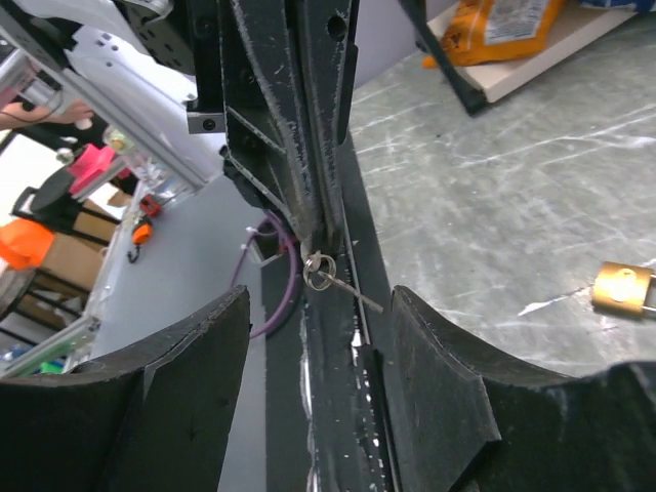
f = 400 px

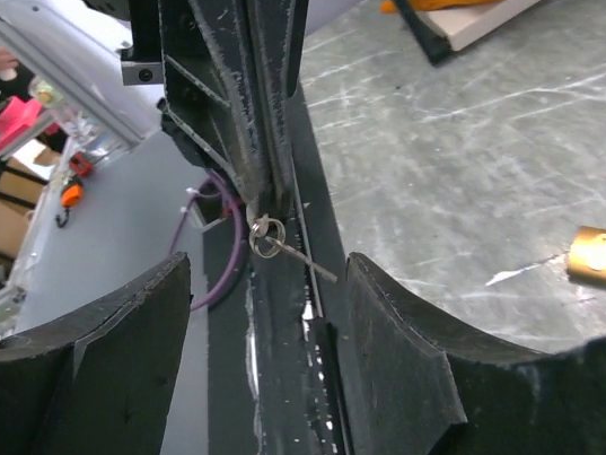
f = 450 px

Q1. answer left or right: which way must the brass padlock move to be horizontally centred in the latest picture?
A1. left

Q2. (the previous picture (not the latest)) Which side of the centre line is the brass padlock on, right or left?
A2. right

